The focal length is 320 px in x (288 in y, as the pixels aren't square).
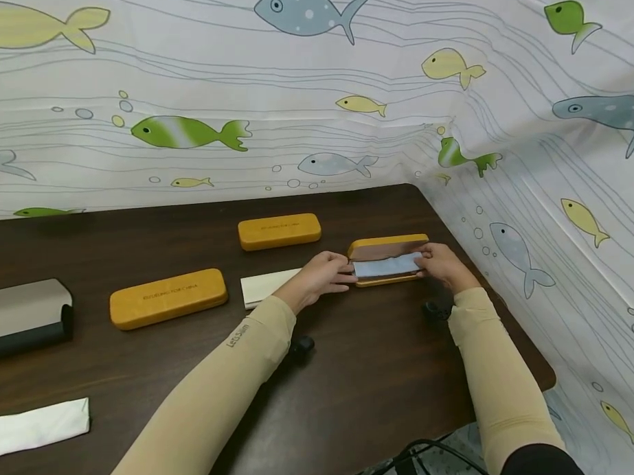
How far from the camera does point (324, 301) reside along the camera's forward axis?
0.601 m

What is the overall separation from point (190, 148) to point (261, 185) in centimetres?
15.3

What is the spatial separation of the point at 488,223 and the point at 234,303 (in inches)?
20.41

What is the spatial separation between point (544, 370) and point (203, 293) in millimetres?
608

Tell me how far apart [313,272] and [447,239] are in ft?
1.265

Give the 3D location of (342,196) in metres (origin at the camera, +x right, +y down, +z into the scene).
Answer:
(0.067, -0.120, 0.838)

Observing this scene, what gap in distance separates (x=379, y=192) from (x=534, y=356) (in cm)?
54.4

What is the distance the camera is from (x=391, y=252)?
65.0 centimetres

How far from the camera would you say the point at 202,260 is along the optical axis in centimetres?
65.3

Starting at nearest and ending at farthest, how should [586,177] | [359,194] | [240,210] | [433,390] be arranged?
[586,177] < [433,390] < [240,210] < [359,194]

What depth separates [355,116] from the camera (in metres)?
0.581

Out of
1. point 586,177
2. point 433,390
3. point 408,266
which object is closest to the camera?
point 586,177

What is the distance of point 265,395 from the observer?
48.1cm

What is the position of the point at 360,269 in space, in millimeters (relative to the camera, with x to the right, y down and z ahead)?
(85, 69, 613)

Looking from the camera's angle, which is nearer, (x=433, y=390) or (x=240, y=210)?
(x=433, y=390)

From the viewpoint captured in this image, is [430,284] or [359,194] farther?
[359,194]

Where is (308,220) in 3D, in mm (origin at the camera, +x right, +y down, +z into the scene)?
(-16, -39, 671)

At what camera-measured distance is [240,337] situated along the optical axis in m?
0.412

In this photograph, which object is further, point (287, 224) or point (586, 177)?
point (287, 224)

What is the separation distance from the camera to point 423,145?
0.688 m

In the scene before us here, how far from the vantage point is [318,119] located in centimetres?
57.8

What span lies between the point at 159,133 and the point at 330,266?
0.354 m

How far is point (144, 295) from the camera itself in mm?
540
